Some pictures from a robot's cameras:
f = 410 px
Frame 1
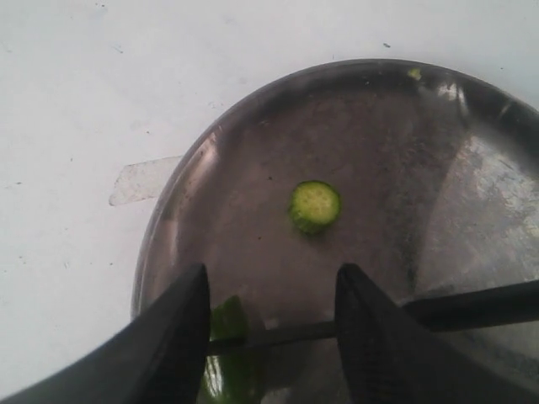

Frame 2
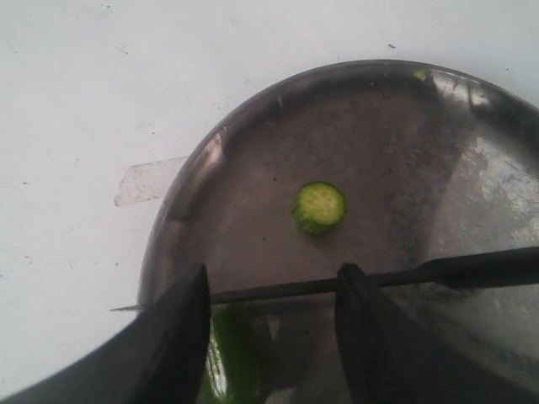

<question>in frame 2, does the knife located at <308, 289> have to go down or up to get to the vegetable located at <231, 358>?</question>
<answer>down</answer>
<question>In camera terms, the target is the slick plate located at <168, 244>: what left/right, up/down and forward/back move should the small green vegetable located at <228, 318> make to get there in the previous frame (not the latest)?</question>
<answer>2.9 cm left, then 3.2 cm up, then 0.8 cm forward</answer>
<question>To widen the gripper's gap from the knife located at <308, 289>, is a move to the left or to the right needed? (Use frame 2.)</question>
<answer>left</answer>
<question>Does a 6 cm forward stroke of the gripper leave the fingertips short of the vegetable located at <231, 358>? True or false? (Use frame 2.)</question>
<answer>false</answer>
